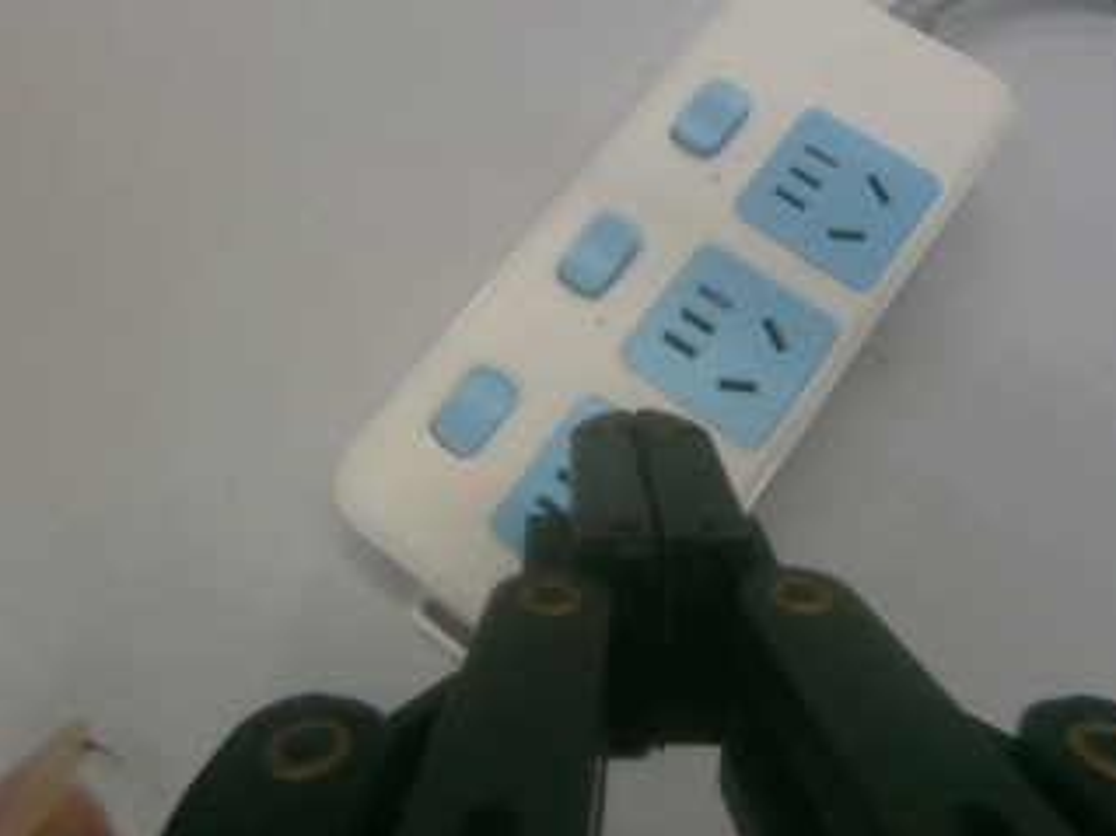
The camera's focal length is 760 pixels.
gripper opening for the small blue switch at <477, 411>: 1.1 cm.
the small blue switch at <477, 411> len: 1.8 cm.
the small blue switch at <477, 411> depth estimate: 15.2 cm.
